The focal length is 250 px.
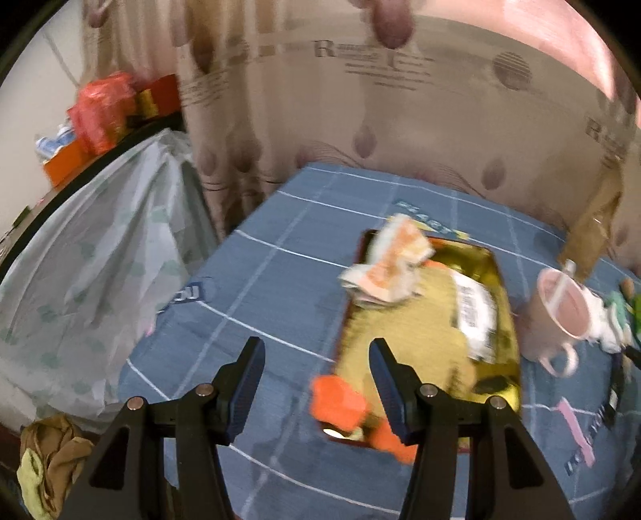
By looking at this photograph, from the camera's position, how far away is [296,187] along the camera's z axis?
448 millimetres

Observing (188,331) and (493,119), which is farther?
(493,119)

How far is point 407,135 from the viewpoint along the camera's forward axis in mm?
402

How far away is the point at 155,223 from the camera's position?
1.782ft

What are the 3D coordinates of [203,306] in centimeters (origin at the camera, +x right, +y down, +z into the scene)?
(-14.1, 3.9, 28.6)

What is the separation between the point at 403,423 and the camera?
65 millimetres

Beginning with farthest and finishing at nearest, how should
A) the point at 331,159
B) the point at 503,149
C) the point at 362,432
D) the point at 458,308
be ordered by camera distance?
the point at 331,159, the point at 503,149, the point at 458,308, the point at 362,432

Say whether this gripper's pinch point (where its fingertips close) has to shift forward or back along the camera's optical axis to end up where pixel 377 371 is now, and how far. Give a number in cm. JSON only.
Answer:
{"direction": "back", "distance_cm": 3.0}

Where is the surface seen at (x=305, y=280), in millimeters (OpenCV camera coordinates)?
(-13, 6, 308)

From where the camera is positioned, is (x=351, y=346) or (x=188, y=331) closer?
(x=351, y=346)

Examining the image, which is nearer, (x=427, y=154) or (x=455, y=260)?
(x=455, y=260)

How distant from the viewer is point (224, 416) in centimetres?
6.5

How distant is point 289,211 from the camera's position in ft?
1.312

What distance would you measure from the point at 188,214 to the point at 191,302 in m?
0.450

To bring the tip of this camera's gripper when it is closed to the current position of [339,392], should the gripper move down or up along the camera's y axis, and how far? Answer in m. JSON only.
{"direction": "down", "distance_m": 0.046}

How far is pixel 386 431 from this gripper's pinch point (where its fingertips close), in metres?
0.080

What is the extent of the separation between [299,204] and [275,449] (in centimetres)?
36.3

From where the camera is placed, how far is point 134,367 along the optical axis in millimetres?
227

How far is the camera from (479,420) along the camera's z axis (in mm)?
59

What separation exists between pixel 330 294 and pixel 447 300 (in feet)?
0.445

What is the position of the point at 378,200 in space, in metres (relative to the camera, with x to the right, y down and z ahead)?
(0.111, -0.134, 0.414)

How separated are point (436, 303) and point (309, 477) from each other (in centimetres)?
18.9

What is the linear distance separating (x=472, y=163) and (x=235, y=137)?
1.874 ft

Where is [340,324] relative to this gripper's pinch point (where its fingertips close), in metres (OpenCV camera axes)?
(0.027, 0.019, 0.133)

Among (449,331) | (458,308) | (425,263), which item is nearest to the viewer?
(449,331)

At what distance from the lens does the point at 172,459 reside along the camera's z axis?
0.162 m

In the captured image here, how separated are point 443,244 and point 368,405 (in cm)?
21.5
